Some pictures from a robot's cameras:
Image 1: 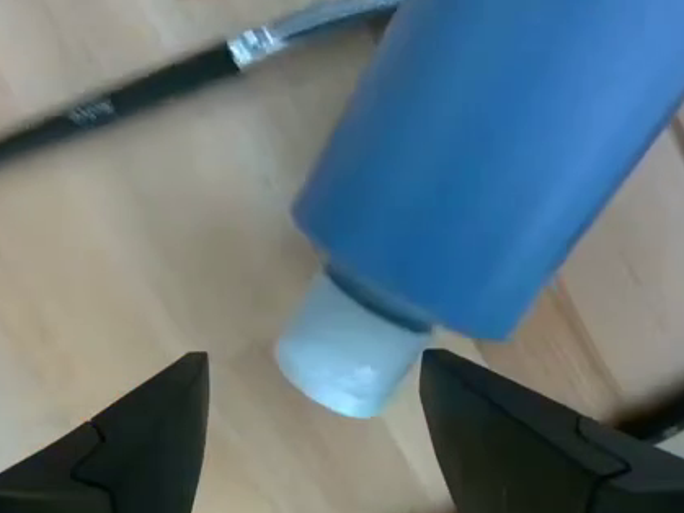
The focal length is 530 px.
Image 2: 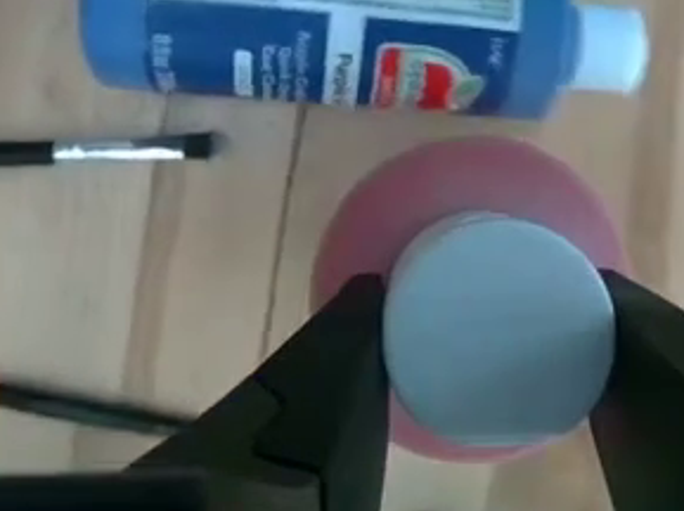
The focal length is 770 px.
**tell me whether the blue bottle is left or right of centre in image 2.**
left

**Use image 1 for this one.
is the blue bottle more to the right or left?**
right

